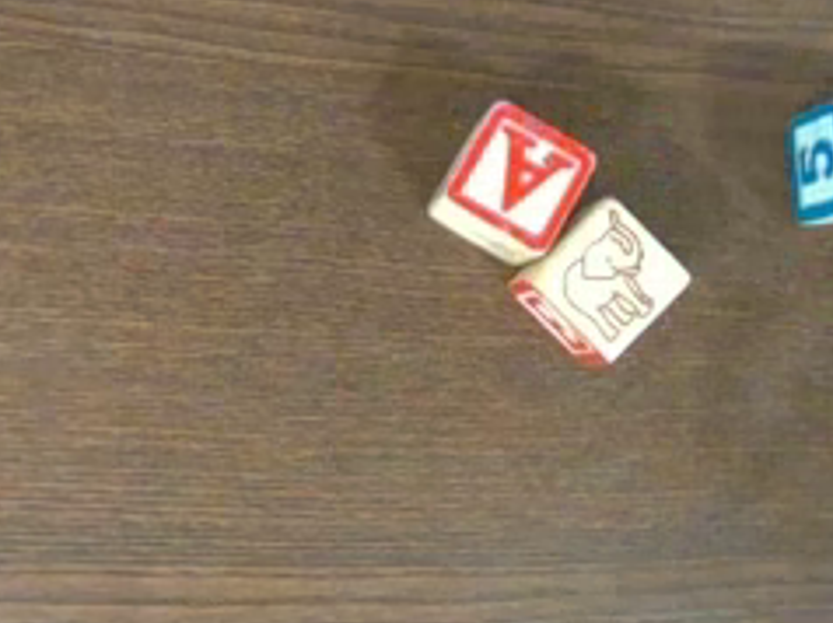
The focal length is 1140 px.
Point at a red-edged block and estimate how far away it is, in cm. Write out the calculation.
Pixel: (512, 194)
Edge pixels: (480, 244), (549, 126)
Span in the image = √((549 - 480)² + (244 - 126)²) = 137 px
Actual span ≈ 3.4 cm
Distance from the camera = focal length · actual span / span in the image = 1140 · 3.4 / 137 = 28.3 cm
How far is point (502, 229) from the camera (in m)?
0.28
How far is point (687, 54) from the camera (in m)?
0.32
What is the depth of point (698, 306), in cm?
31.8
